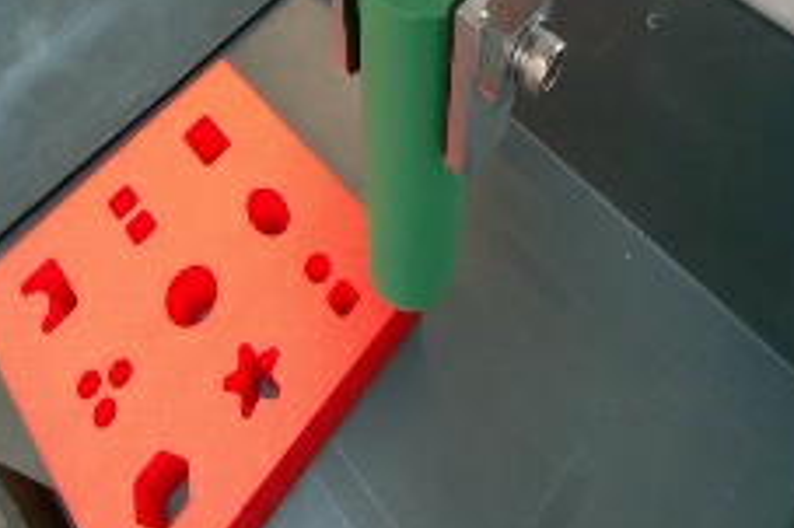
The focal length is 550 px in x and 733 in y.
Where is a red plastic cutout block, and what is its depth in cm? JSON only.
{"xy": [162, 333], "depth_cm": 35.8}
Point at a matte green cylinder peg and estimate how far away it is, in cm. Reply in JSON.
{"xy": [417, 106], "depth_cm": 13.4}
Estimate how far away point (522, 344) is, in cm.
39.7
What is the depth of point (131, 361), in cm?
35.0
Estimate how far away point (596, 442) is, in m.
0.367
